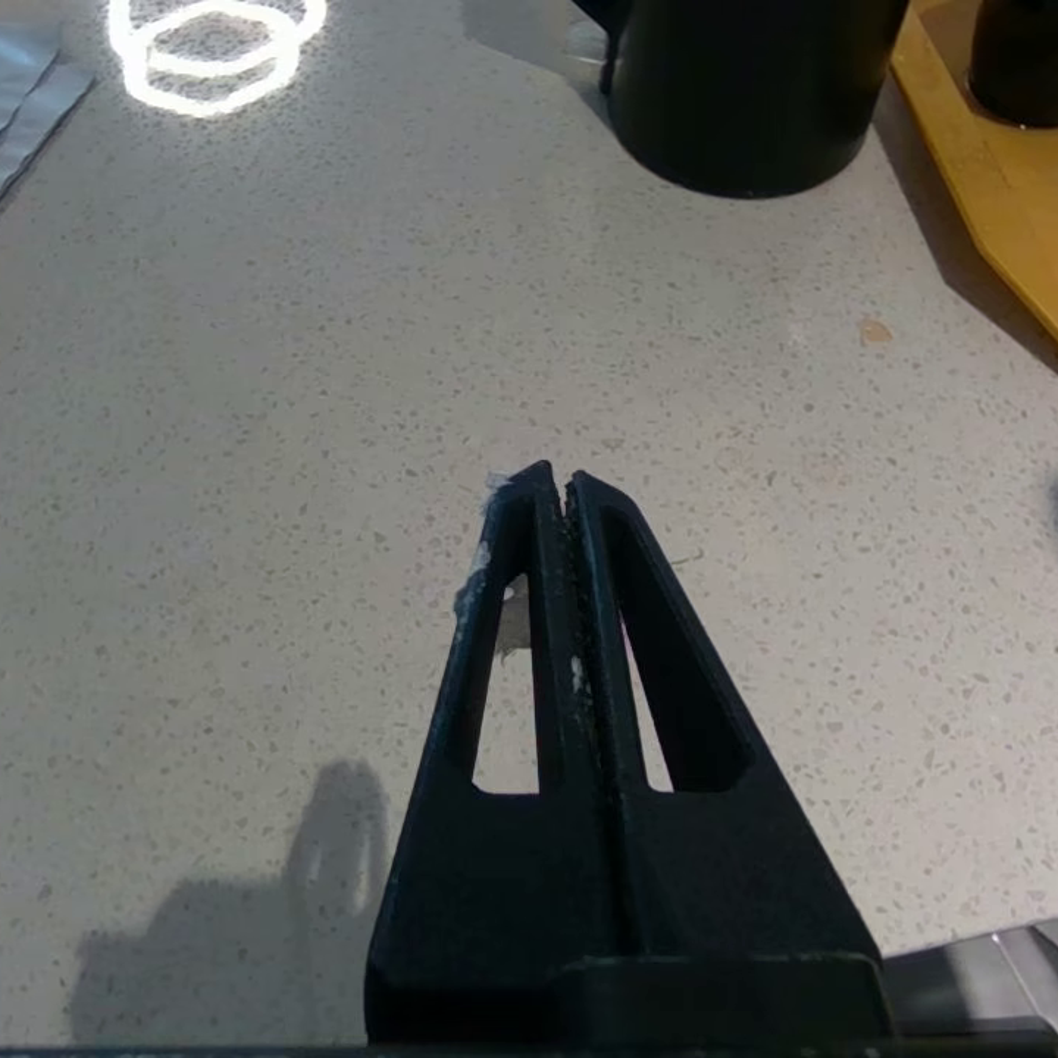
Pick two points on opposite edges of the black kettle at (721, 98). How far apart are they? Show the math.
Actual span ≈ 12.6 cm
Opposite edges: (607, 98), (876, 98)
Span in the image = 876 - 607 = 269 px
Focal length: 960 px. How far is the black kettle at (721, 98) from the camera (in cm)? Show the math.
Depth = focal length * actual span / span in the image = 960 * 12.6 / 269 = 45.0 cm
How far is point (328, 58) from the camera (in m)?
0.522
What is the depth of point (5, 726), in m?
0.345
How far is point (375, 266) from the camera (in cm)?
44.9
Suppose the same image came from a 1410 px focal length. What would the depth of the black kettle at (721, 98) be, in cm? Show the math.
Depth = focal length * actual span / span in the image = 1410 * 12.6 / 269 = 66.0 cm
